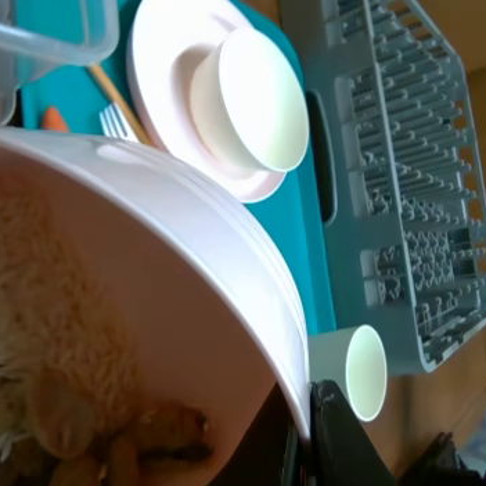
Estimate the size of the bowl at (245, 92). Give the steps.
Actual span ≈ 11.4 cm
Edge pixels: (249, 28), (249, 168)
Apparent span = 168 - 28 = 140 px
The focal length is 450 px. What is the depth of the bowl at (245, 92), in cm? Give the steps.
Distance = focal length · actual span / apparent span = 450 · 11.4 / 140 = 36.6 cm
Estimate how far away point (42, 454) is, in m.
0.12
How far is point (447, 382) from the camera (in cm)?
80.5
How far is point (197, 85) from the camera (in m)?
0.35
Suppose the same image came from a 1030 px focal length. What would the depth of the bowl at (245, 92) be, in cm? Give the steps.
Distance = focal length · actual span / apparent span = 1030 · 11.4 / 140 = 83.9 cm
